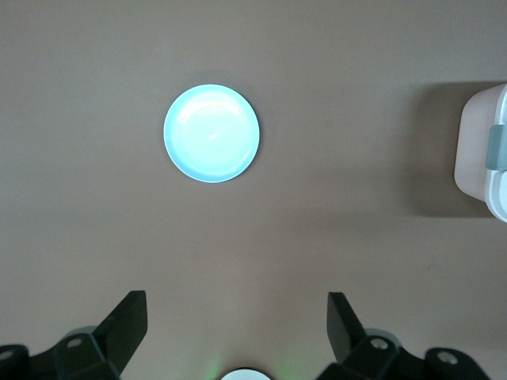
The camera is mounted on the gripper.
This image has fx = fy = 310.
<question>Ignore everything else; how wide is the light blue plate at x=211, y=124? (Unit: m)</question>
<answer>0.184 m</answer>
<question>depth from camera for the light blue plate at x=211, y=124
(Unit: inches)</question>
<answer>23.5 in</answer>
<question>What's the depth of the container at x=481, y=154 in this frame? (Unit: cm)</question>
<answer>49.1 cm</answer>
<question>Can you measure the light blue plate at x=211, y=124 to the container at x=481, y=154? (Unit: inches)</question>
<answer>18.4 in</answer>
